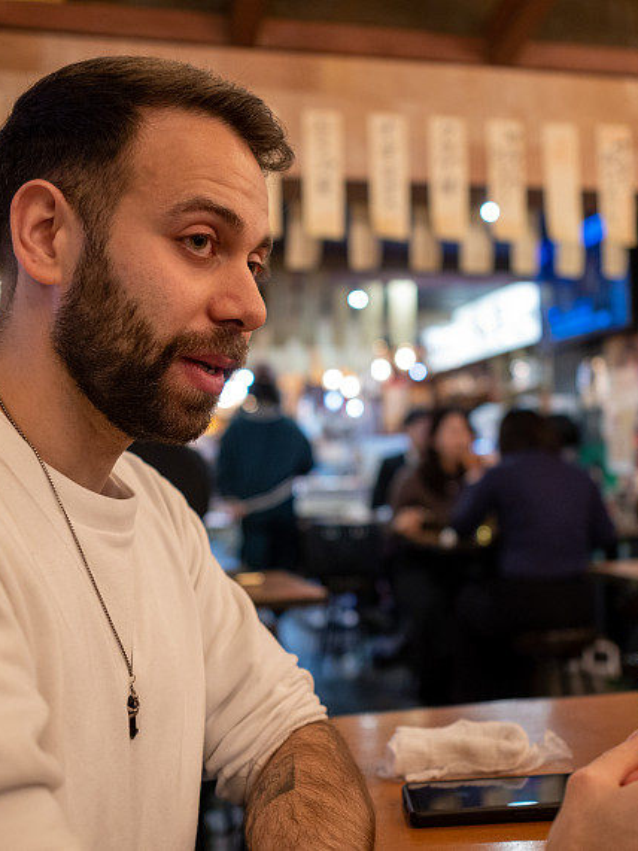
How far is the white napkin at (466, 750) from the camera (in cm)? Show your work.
Opposite edges: (383, 768), (572, 753)
Actual size across the view ~ 26.4 cm
Apparent size = sqrt((572 - 383)**2 + (768 - 753)**2) = 190 px
Focal length ~ 870 px
Distance = focal length * actual size / apparent size = 870 * 26.4 / 190 = 120.9 cm
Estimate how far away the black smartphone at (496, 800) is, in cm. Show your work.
Opposite edges: (403, 807), (564, 796)
Actual size across the view ~ 19.6 cm
Apparent size = sqrt((564 - 403)**2 + (807 - 796)**2) = 161 px
Distance = focal length * actual size / apparent size = 870 * 19.6 / 161 = 105.9 cm
